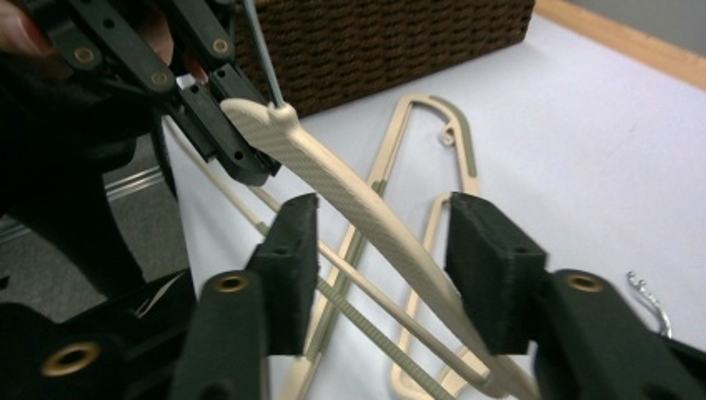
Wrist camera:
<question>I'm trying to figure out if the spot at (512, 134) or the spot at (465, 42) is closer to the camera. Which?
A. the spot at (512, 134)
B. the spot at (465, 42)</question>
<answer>A</answer>
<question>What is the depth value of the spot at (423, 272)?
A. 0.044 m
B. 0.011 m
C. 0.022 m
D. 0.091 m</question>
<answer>D</answer>
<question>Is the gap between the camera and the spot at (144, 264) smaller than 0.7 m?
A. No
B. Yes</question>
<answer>A</answer>
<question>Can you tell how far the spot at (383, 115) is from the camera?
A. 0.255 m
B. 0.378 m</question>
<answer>B</answer>
